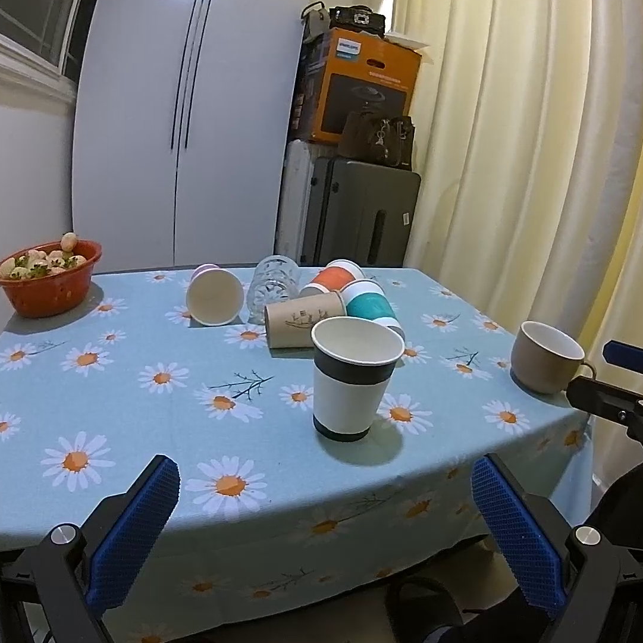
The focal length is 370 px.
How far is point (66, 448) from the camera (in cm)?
24.7
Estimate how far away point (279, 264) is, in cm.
49.2
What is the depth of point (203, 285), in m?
0.434
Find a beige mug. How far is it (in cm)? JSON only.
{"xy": [549, 357], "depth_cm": 39.5}
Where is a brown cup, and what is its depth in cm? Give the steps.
Position in the image: (291, 322)
Edges: (266, 329), (343, 315)
Size in pixels = sqrt((343 - 266)^2 + (329 - 315)^2) = 78 px
Real size: about 8.9 cm
Distance from the camera = focal length * real size / size in pixels = 370 * 8.9 / 78 = 42.2 cm
